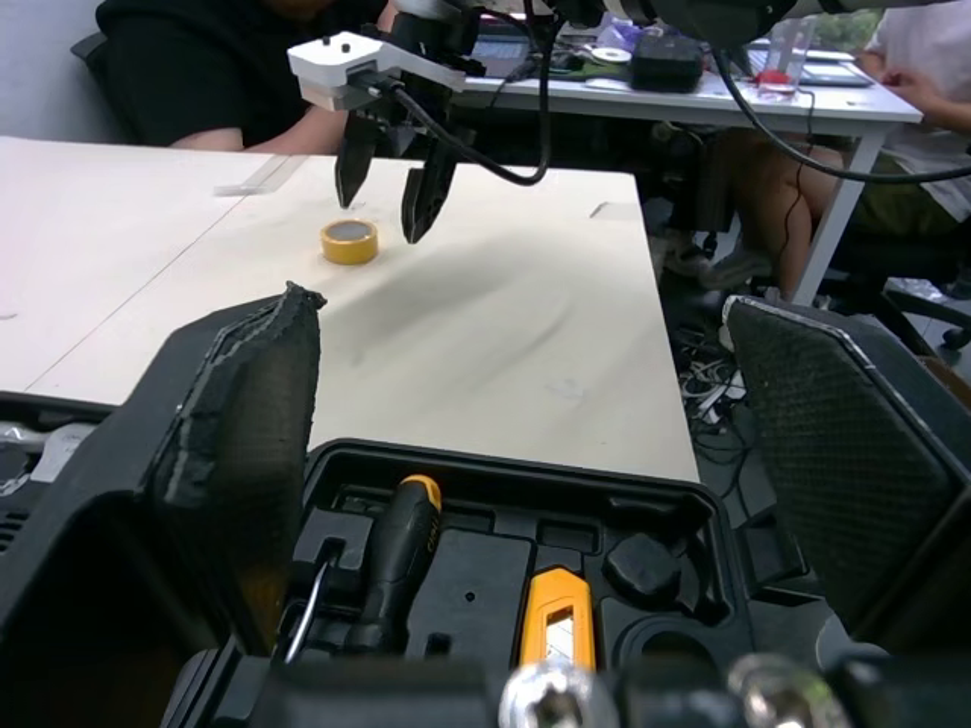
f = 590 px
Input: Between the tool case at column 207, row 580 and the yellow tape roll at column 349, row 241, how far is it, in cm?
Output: Close to 43.0 centimeters.
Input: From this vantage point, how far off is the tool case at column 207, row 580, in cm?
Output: Around 6.2 centimeters.
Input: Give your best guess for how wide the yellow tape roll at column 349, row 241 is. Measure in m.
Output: My estimate is 0.043 meters.
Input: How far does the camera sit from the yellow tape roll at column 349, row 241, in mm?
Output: Depth: 467 millimeters.
